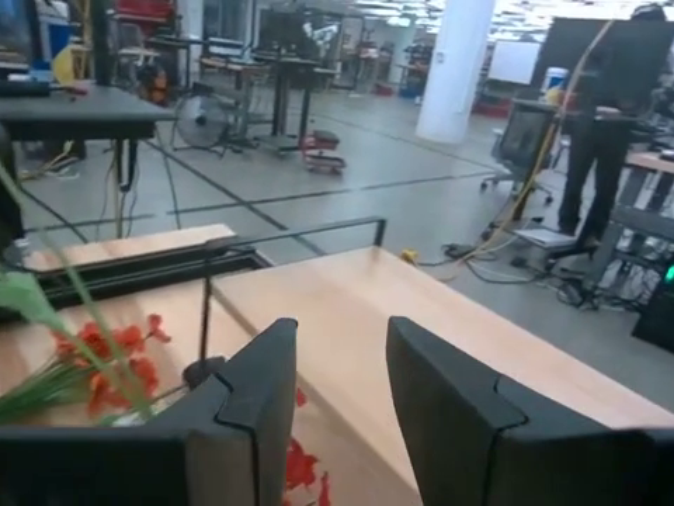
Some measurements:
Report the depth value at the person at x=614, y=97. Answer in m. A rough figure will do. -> around 2.7 meters
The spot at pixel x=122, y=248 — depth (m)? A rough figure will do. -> around 0.7 meters
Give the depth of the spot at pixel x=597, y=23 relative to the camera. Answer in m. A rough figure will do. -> around 2.8 meters
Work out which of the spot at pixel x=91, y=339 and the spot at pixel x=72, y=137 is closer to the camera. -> the spot at pixel x=91, y=339
